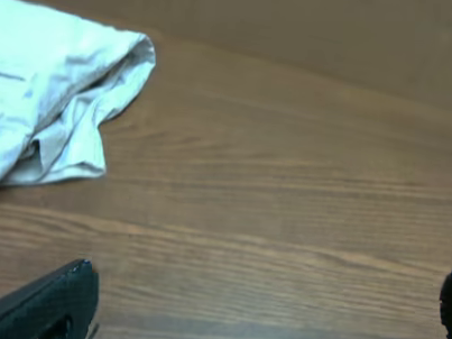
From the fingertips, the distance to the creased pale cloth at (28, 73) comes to 29.9 cm.
